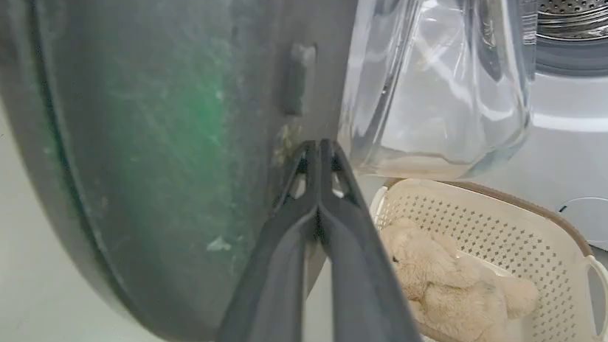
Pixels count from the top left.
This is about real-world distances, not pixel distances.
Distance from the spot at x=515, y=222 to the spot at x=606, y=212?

16.9 cm

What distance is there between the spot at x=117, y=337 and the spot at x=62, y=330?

8.4 cm

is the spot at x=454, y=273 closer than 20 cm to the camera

no

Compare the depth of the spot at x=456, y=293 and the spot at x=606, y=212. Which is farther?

the spot at x=606, y=212

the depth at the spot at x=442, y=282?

48.3 cm

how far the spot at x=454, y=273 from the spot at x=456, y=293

2.8 cm

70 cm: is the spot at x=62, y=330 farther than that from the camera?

no

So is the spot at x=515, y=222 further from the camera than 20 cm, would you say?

yes

